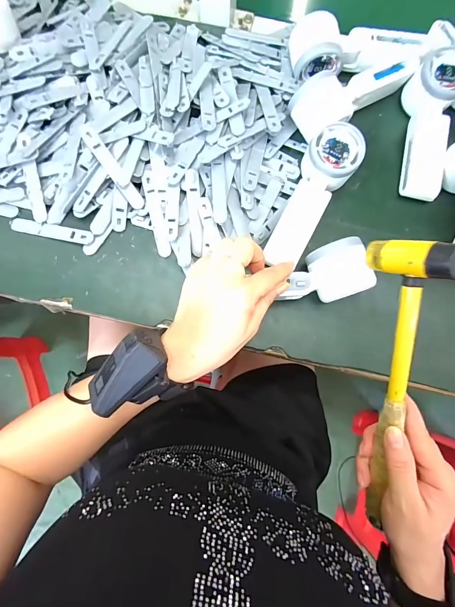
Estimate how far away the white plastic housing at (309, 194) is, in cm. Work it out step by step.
Edge pixels: (353, 125), (265, 261)
True size ≈ 17.6 cm
Apparent size = √((353 - 265)² + (261 - 125)²) = 162 px
Focal length ≈ 310 px
Distance = focal length · true size / apparent size = 310 · 17.6 / 162 = 33.7 cm
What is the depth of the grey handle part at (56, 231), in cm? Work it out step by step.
Edge pixels: (10, 223), (93, 239)
True size ≈ 9.3 cm
Apparent size = √((93 - 10)² + (239 - 223)²) = 85 px
Distance = focal length · true size / apparent size = 310 · 9.3 / 85 = 33.9 cm
